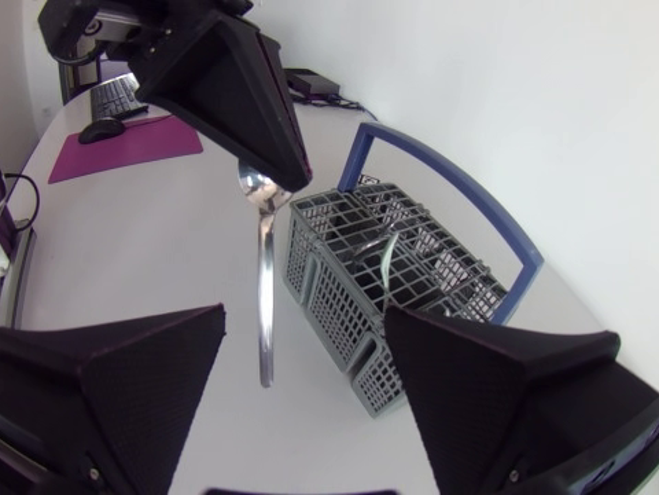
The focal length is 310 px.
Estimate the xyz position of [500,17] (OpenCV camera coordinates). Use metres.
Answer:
(0.386, -0.490, 0.466)

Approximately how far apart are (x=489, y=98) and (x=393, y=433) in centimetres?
67.1

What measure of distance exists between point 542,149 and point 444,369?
642mm

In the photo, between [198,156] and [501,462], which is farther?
[198,156]

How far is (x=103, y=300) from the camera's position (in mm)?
304

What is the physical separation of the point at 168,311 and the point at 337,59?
1.04 m

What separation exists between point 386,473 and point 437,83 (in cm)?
80.5

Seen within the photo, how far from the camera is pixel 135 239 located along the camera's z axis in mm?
385

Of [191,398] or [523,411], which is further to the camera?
[191,398]

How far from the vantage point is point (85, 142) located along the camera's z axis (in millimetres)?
533

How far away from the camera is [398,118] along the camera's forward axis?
84.0cm

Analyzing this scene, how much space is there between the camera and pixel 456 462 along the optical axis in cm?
5.6

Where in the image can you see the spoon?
(264, 277)

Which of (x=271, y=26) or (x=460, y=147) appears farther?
(x=271, y=26)

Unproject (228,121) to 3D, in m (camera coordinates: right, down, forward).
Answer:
(-0.042, -0.052, 0.118)

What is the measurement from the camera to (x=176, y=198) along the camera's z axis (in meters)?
0.47

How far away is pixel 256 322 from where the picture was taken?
34.1cm

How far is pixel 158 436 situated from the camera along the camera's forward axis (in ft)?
0.18
